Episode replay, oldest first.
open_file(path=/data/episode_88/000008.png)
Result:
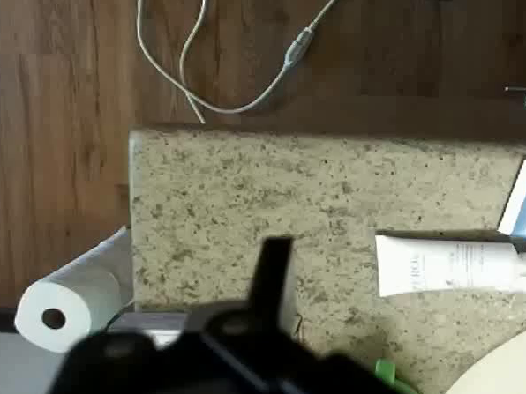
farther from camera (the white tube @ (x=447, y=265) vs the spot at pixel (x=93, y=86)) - the spot at pixel (x=93, y=86)
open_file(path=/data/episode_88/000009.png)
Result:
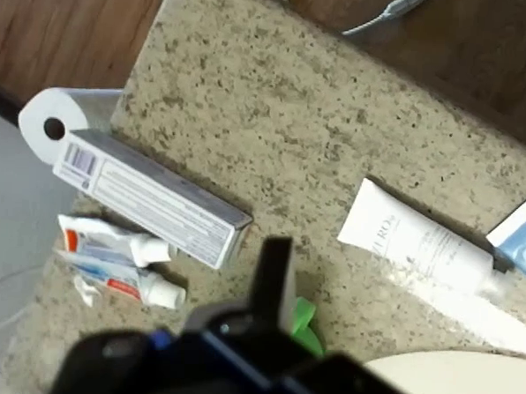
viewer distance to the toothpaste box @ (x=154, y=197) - 0.45 metres
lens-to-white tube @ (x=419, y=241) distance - 0.39 metres
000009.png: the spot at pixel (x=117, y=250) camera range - 0.49 metres
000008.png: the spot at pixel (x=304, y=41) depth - 1.18 metres
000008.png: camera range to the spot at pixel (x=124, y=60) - 1.32 metres
